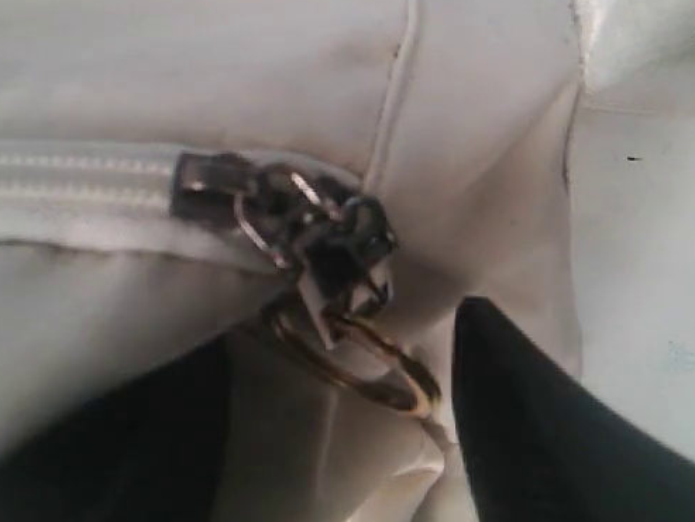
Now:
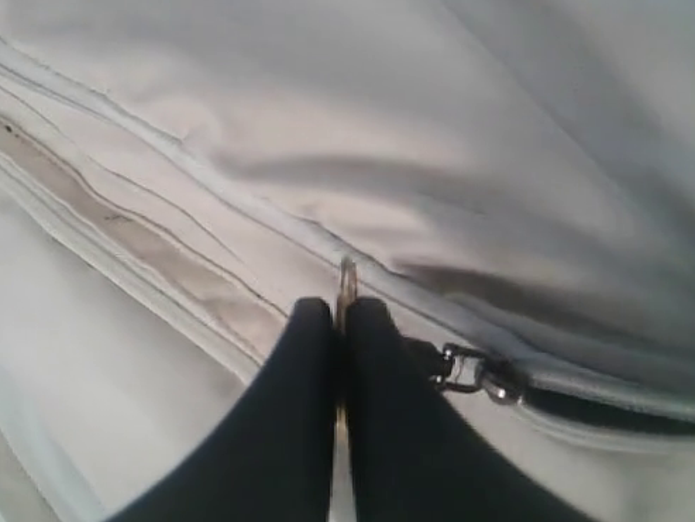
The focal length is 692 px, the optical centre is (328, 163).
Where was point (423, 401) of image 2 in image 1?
on the gripper
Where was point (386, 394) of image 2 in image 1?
on the gripper
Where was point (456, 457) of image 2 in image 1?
on the gripper
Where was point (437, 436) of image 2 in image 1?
on the gripper
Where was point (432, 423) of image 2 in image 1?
on the gripper
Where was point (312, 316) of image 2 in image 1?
on the gripper
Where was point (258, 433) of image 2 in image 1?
on the gripper
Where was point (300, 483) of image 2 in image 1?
on the gripper
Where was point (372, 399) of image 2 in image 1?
on the gripper
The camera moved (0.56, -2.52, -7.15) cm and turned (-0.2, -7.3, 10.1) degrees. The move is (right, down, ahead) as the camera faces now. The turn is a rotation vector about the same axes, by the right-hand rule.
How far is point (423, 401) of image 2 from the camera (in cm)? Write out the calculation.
Same point in image 1: it moves with the camera, so can't triangulate
Depth ~ 8.3 cm
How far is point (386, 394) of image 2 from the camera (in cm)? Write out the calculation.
Same point in image 1: it moves with the camera, so can't triangulate
Depth ~ 8.5 cm
